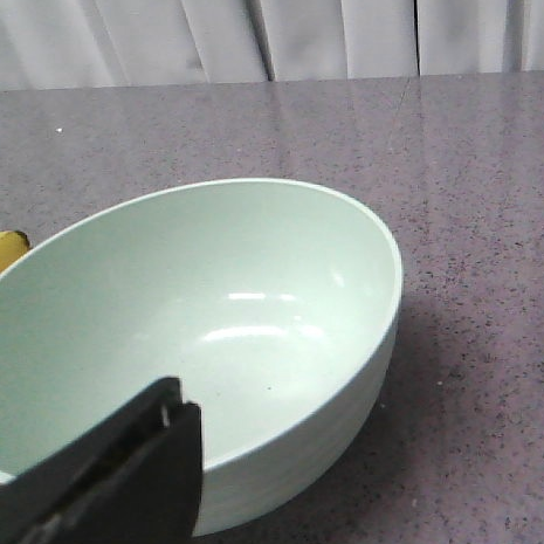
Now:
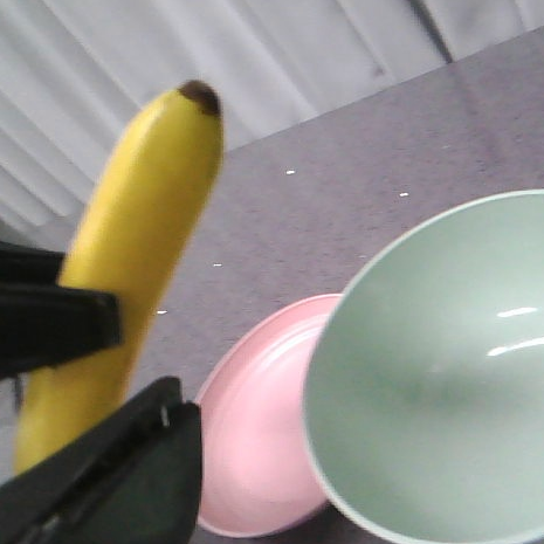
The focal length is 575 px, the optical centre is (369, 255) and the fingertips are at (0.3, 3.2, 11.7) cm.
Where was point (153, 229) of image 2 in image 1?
out of view
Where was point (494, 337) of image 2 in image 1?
[216, 317]
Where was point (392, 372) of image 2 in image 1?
[86, 331]
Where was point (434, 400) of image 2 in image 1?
[126, 367]
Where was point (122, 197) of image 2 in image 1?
out of view
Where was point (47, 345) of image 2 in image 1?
out of view
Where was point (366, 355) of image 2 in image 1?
[61, 306]
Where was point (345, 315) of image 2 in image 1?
[49, 257]
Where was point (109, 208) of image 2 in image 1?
out of view
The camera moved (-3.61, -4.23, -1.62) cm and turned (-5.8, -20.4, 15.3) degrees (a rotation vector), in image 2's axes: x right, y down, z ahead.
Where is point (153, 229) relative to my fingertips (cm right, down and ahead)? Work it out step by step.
Same point in image 1: out of view, so can't triangulate
Estimated depth ≈ 17.5 cm
Right of the camera = (x - centre x) · depth / focal length = (153 - 369) · 17.5 / 575 = -6.6 cm
Down from the camera = (y - centre y) · depth / focal length = (229 - 255) · 17.5 / 575 = -0.8 cm
Offset = (right, down, depth) - fingertips = (-6.6, -0.8, 17.5) - (0.3, 3.2, 11.7) = (-6.9, -4.0, 5.8) cm
Between the fingers? no
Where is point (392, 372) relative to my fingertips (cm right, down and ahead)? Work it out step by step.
Same point in image 1: (86, 331)
Lens distortion: small
With the camera's turn undone = (86, 331) rotated by (5.8, 20.4, -15.3) degrees = (329, 307)
Shift in y = 307 - 372 = -65 px
Pixels from centre = 307 - 255 = 52 px
Depth = (focal length · move down - pixels from centre · move ahead) / shift = (575 · (-4.23) - 52 · (-1.62)) / (-65) = (-2432.25 - (-84.24)) / (-65) = -2348.01 / (-65) = 36.1 cm
Right of the camera = (x - centre x) · depth / focal length = (392 - 369) · 36.1 / 575 = 1.4 cm
Down from the camera = (y - centre y) · depth / focal length = (372 - 255) · 36.1 / 575 = 7.3 cm
Offset = (right, down, depth) - fingertips = (1.4, 7.3, 36.1) - (0.3, 3.2, 11.7) = (1.1, 4.1, 24.4) cm
Between the fingers? no
